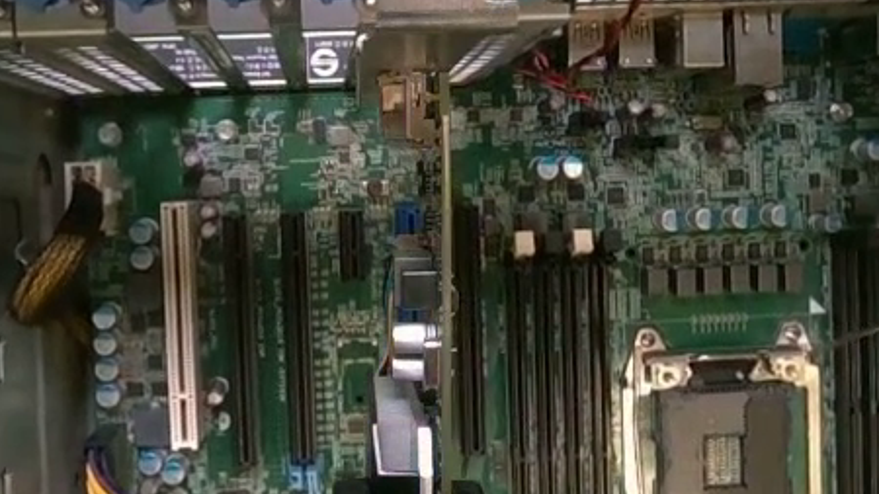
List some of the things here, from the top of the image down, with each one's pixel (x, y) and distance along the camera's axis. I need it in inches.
1. white PCI slot: [178, 219], 10.5 in
2. black memory slot: [352, 233], 10.7 in
3. black memory slot: [237, 262], 10.7 in
4. black memory slot: [295, 262], 10.7 in
5. black memory slot: [469, 364], 10.9 in

